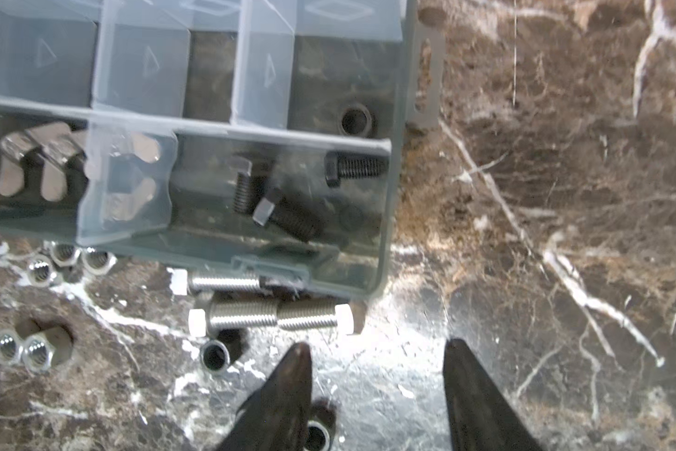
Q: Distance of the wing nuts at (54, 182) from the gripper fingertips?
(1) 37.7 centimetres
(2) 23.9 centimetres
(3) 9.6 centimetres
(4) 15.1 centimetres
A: (2) 23.9 centimetres
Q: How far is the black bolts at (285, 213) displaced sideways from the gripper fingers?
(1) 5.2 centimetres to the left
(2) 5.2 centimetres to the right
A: (1) 5.2 centimetres to the left
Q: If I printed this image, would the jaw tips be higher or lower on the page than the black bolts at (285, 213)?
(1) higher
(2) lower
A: (2) lower
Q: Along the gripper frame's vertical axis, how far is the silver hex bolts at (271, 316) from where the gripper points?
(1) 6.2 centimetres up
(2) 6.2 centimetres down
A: (2) 6.2 centimetres down
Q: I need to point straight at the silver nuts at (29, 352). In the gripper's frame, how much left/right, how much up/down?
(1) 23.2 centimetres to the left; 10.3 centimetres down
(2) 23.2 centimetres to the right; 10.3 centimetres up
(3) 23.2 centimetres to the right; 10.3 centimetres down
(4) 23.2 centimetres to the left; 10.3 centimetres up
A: (1) 23.2 centimetres to the left; 10.3 centimetres down
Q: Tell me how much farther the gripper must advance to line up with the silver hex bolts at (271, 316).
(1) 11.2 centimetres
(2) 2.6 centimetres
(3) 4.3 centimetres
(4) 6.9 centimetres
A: (4) 6.9 centimetres
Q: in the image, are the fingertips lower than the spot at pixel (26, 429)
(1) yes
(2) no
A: (2) no
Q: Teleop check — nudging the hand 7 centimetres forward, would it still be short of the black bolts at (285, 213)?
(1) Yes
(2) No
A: (1) Yes
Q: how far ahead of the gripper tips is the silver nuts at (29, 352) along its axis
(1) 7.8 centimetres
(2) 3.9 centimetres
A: (1) 7.8 centimetres
